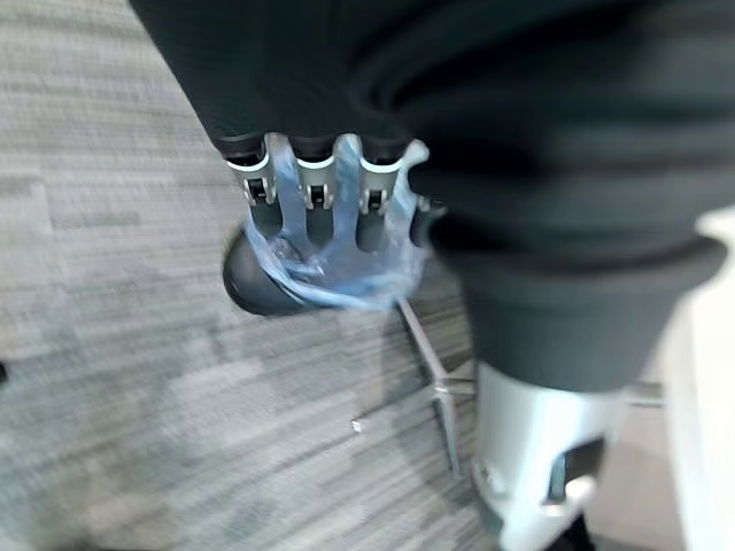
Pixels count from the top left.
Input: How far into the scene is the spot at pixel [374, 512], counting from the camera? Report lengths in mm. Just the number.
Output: 733
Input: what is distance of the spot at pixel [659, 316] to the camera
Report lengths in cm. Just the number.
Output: 6
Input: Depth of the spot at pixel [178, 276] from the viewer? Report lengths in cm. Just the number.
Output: 57
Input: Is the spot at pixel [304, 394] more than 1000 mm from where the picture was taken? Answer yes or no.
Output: no
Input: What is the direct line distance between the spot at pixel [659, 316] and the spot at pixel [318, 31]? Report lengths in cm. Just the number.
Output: 8
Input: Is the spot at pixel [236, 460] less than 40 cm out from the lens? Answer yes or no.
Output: no
